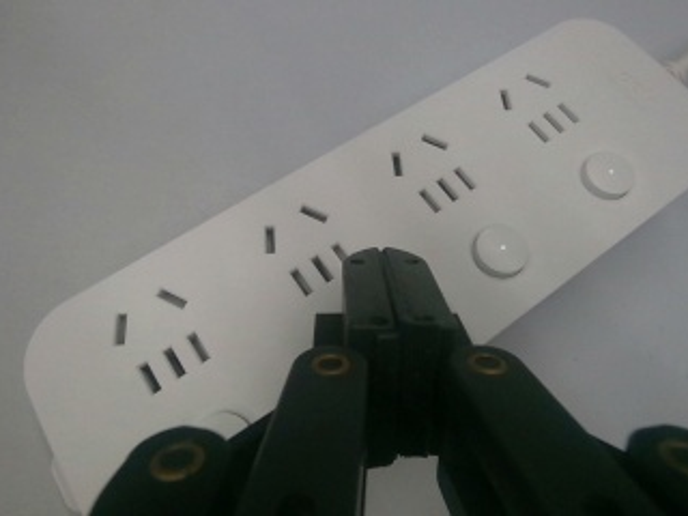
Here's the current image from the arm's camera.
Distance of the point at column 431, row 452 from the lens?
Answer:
I'd estimate 7.6 centimetres.
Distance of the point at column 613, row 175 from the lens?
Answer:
I'd estimate 13.5 centimetres.
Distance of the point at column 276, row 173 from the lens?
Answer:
I'd estimate 16.4 centimetres.
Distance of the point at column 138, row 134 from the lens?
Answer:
I'd estimate 16.6 centimetres.
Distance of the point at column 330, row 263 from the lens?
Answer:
I'd estimate 12.1 centimetres.
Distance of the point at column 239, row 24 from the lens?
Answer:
I'd estimate 18.9 centimetres.
